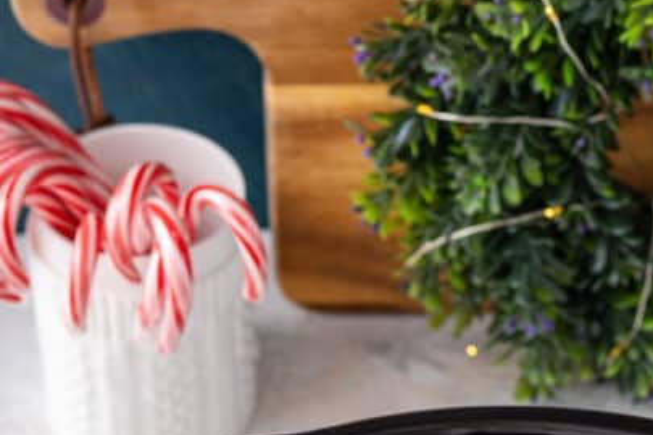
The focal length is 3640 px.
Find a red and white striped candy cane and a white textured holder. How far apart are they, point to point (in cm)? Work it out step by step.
Red and white striped candy cane: at (171, 271), depth ≈ 133.2 cm
White textured holder: at (123, 360), depth ≈ 137.7 cm
Gap in the image plane ≈ 3.7 cm
Depth gap = 137.7 − 133.2 = 4.5 cm
Total distance = √(gap in the image plane² + depth gap²) = √(3.7² + 4.5²) = 5.8 cm
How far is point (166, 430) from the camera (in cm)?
140.4
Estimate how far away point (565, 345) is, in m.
1.428
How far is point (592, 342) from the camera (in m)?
1.442
